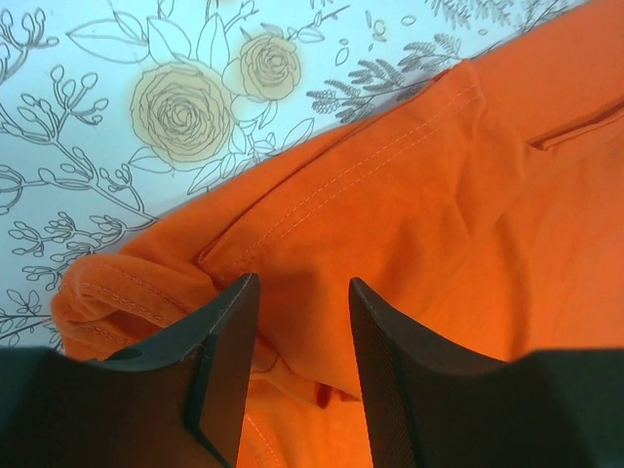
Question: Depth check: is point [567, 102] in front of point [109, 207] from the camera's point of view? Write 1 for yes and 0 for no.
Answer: 0

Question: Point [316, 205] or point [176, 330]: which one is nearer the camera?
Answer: point [176, 330]

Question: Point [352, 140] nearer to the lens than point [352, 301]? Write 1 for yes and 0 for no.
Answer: 0

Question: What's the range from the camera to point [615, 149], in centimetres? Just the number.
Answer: 26.0

